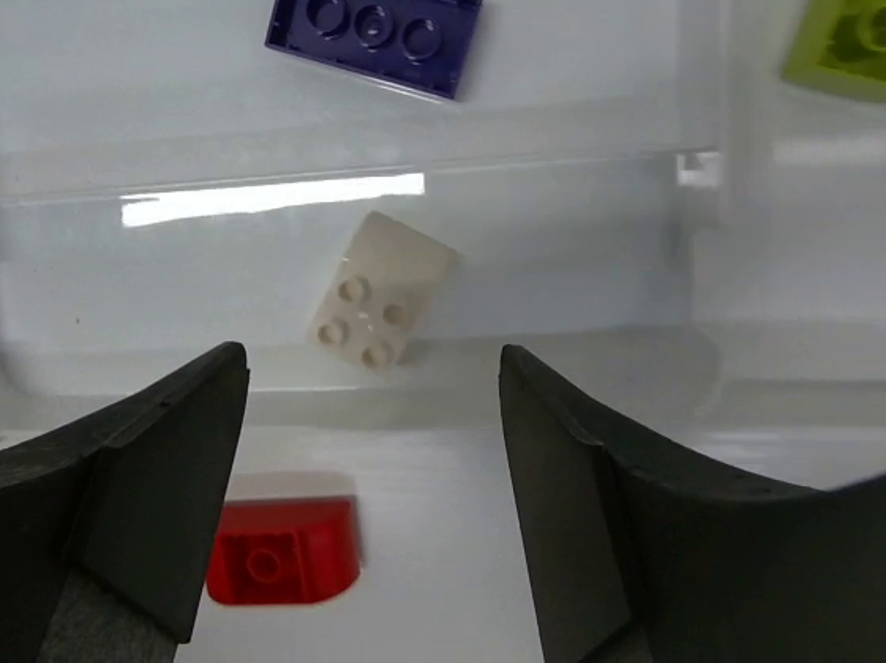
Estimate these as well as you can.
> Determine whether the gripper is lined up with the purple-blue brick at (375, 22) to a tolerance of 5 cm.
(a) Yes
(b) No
a
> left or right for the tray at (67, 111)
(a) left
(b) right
a
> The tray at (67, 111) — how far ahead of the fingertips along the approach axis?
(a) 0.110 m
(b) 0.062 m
a
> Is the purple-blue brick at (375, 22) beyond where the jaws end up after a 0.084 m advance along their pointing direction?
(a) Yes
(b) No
a
